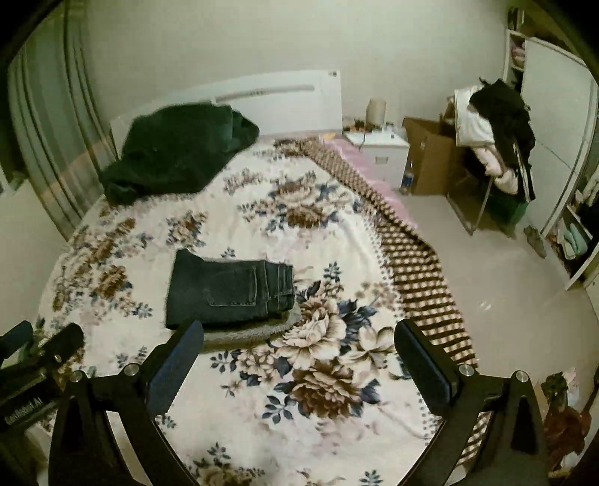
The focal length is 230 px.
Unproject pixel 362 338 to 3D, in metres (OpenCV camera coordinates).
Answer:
(0.118, 0.153, 0.382)

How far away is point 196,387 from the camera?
12.75 inches

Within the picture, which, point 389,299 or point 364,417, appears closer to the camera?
point 364,417

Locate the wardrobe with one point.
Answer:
[553, 123]

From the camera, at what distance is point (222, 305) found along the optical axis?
337 millimetres

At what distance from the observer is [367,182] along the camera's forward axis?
752 millimetres

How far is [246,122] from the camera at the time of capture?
3.503ft

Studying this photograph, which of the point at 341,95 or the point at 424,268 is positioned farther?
the point at 341,95

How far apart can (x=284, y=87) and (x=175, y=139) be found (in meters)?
0.647

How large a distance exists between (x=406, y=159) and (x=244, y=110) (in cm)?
104.3

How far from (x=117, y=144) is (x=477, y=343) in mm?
2245

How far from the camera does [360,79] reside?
3.430 ft

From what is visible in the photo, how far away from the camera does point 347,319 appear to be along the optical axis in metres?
0.409

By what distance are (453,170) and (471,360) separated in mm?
1407

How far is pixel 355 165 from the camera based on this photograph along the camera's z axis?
0.853m

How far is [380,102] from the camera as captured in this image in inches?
44.82

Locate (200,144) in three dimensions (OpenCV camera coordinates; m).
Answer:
(-0.418, -0.469, 0.849)
